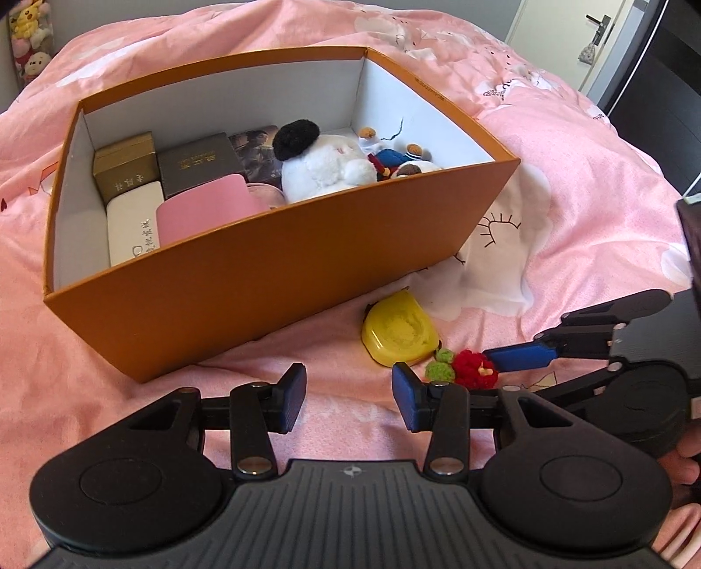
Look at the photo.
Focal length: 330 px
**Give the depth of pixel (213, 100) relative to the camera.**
9.8 inches.

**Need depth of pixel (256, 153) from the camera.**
11.1 inches.

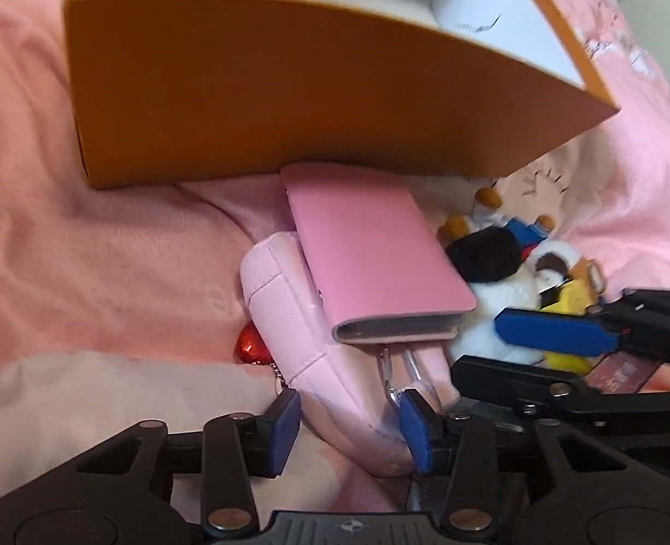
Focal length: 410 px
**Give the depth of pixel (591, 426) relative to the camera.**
4.0 inches.

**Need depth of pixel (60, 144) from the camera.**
6.5 inches.

